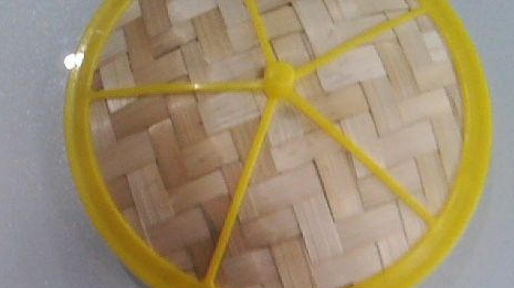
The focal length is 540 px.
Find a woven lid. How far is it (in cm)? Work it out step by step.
Position in the image: (272, 120)
Edges: (69, 136), (489, 136)
Apparent span = 489 - 69 = 420 px
Real span ~ 21.3 cm
Depth = focal length * real span / apparent span = 540 * 21.3 / 420 = 27.4 cm
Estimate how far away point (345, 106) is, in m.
0.262
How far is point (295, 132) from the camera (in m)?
0.259
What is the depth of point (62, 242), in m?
0.286
